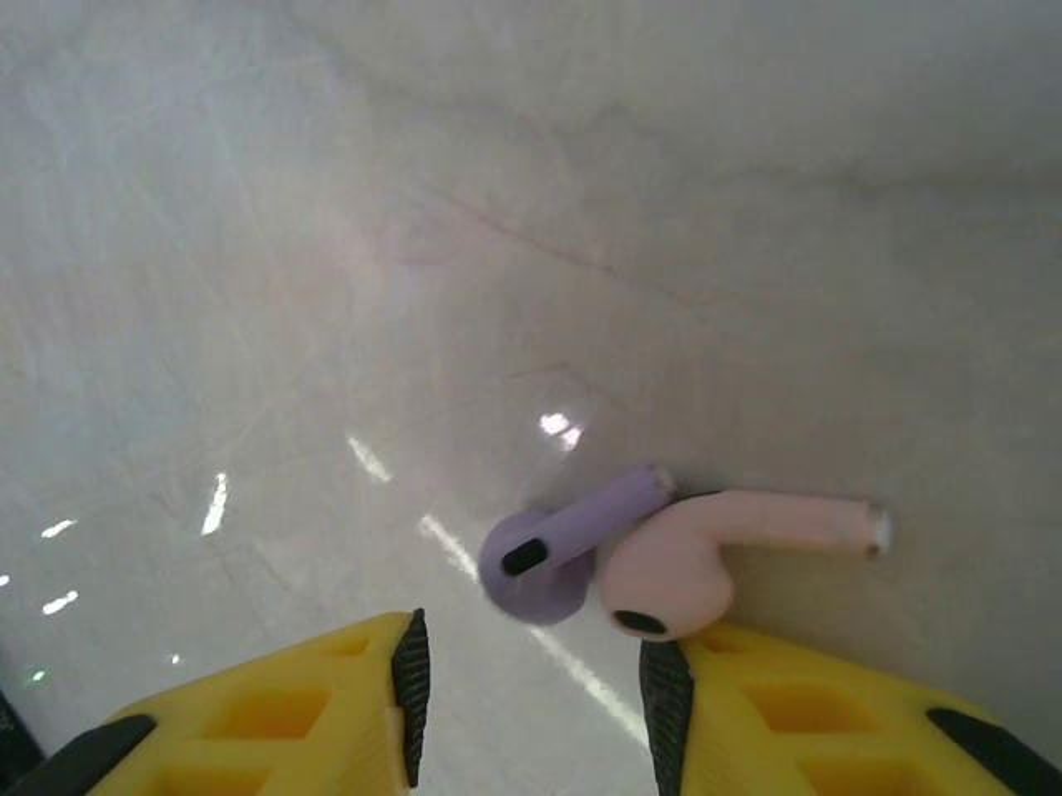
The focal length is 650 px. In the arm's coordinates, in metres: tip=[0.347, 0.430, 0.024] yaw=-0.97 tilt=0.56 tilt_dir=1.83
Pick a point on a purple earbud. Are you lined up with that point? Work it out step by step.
Purple earbud: pixel (556, 548)
Going straight down, the gripper lands at: (544, 634)
Offset right in the picture: about 0.005 m
Offset up in the picture: about 0.017 m
Picture right, in the arm's axes = (cos(yaw), sin(yaw)) = (cos(-0.97), sin(-0.97)) = (0.565, -0.825)
Picture up, in the arm's axes = (-sin(yaw), cos(yaw)) = (0.825, 0.565)
Move = offset right * picture right + offset up * picture up = 0.005 * (0.565, -0.825) + 0.017 * (0.825, 0.565) = (0.017, 0.005) m
Target = tip + move = (0.347, 0.430) + (0.017, 0.005) = (0.364, 0.435) m
Length of the move = sqrt(0.017^2 + 0.005^2) = 0.018 m
Lined up (within 0.02 m)? 0.018 < 0.02, so yes
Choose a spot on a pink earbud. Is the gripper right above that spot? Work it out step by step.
Pink earbud: pixel (714, 556)
Going straight down, the gripper lands at: (544, 634)
Offset right in the picture: about 0.024 m
Offset up in the picture: about 0.019 m
Picture right, in the arm's axes = (cos(yaw), sin(yaw)) = (cos(-0.97), sin(-0.97)) = (0.565, -0.825)
Picture up, in the arm's axes = (-sin(yaw), cos(yaw)) = (0.825, 0.565)
Move = offset right * picture right + offset up * picture up = 0.024 * (0.565, -0.825) + 0.019 * (0.825, 0.565) = (0.029, -0.009) m
Target = tip + move = (0.347, 0.430) + (0.029, -0.009) = (0.376, 0.421) m
Length of the move = sqrt(0.029^2 + (-0.009)^2) = 0.030 m
Lined up (within 0.02 m)? 0.030 >= 0.02, so no
